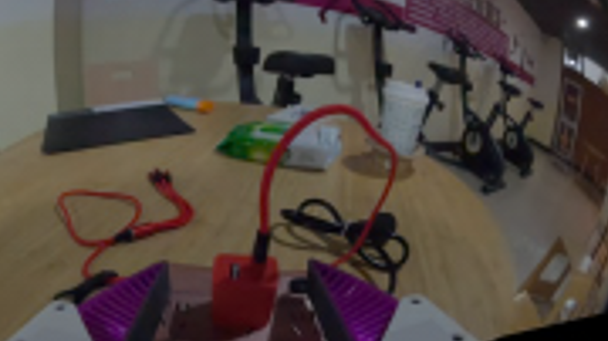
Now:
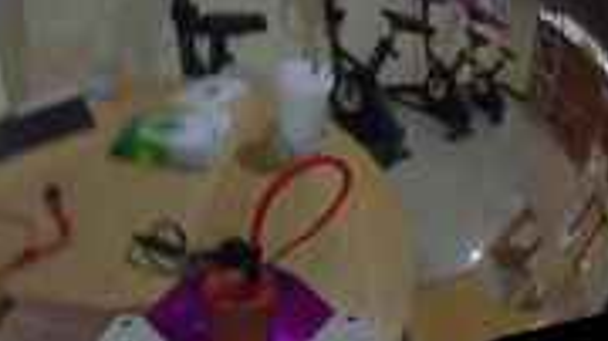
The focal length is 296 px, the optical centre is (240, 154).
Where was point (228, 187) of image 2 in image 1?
[347, 185]
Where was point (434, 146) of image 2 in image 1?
[471, 199]
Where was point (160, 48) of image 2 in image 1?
[215, 91]
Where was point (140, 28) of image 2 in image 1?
[197, 68]
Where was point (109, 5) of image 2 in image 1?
[170, 41]
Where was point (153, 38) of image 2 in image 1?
[210, 80]
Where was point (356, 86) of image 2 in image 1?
hidden
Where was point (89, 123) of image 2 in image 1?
[181, 127]
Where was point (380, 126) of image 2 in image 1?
hidden
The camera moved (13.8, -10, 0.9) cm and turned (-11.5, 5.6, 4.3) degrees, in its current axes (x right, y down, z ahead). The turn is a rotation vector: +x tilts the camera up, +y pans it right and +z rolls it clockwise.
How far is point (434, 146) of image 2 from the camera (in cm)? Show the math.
In image 1: (471, 199)
Lens distortion: too large to triangulate
Depth ≈ 211.7 cm
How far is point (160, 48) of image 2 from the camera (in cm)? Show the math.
In image 1: (215, 91)
Lens distortion: too large to triangulate
Depth ≈ 195.7 cm
